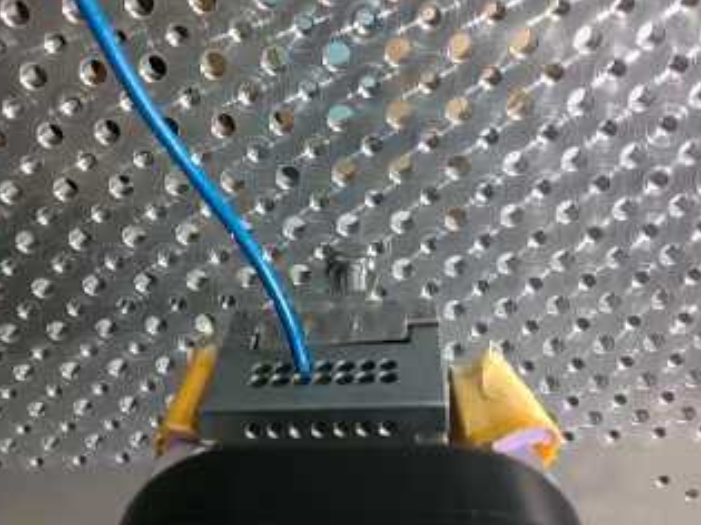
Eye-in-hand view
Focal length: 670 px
Report the depth value at the counter located at <644, 161>. Measure in centimeters. 23.8
what depth is pixel <488, 325> at
Measure in centimeters. 27.1
Range to pixel <14, 161> in centimeters? 23.6
camera to pixel <383, 268> distance pls
Measure in centimeters. 25.8
30 cm: is pixel <10, 87> farther than that from the camera? Answer yes or no. No
distance camera pixel <136, 187>
Measure in centimeters. 24.1
Q: distance between pixel <136, 187> and pixel <383, 268> in centimeters? 9.6
Along the viewing direction, how far away is pixel <575, 58> in centimeters? 22.1
